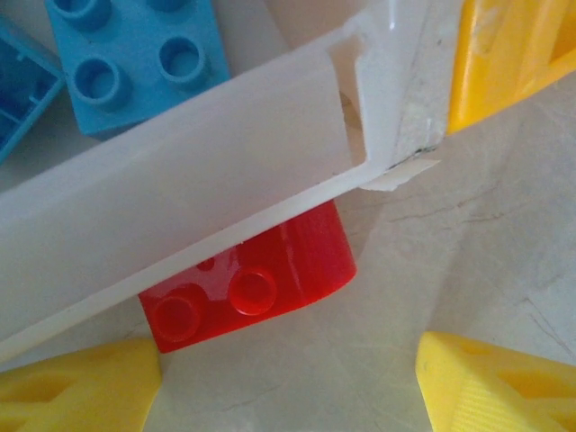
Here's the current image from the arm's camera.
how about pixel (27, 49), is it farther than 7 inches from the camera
No.
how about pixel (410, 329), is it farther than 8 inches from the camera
No.
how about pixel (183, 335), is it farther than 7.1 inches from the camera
No.
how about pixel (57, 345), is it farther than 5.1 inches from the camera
No.
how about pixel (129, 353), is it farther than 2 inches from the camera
Yes.
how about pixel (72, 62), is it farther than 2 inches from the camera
Yes.
